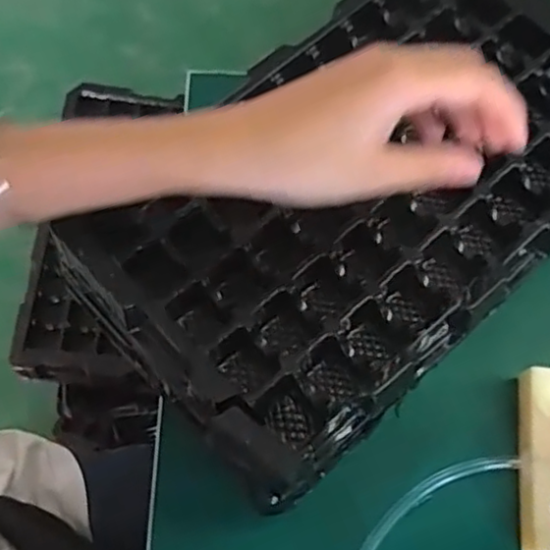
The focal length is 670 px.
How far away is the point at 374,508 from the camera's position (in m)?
0.43

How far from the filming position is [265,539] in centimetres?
43.4

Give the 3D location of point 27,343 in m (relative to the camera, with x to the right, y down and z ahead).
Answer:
(-0.267, 0.074, 0.712)

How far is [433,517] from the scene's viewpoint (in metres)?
0.43

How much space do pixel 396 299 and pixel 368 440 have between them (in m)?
0.11

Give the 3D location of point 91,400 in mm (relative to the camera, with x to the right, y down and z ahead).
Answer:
(-238, 163, 860)

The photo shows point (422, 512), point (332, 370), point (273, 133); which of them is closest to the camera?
point (273, 133)

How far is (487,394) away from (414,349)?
11.0 cm

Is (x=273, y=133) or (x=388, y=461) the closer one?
(x=273, y=133)

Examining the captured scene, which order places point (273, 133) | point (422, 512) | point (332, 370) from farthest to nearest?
point (422, 512) → point (332, 370) → point (273, 133)

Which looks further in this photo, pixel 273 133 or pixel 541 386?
pixel 541 386

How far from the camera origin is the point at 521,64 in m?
0.45

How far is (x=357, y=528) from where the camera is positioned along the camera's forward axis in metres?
0.43

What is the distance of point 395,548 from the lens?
426 millimetres

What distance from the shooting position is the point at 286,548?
0.43m

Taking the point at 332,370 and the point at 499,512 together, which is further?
the point at 499,512

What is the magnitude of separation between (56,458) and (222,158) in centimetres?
36.1

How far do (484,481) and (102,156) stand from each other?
0.32 metres

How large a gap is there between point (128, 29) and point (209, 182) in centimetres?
165.2

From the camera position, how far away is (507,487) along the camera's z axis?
43.8 cm

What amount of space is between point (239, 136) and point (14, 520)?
0.34 metres

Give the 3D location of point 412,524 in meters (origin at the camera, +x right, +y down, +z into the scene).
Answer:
(0.090, 0.163, 0.430)

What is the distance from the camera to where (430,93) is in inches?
11.75
